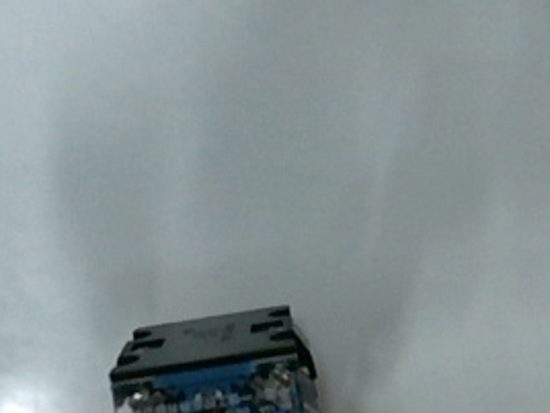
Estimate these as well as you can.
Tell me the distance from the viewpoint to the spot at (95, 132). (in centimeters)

27.4 cm

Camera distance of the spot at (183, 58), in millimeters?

271 mm

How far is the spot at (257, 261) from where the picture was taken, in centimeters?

28.3 cm

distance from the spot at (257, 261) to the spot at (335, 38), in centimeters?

8.3 cm

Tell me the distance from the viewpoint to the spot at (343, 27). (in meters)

0.271 m

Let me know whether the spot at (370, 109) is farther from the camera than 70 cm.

nope

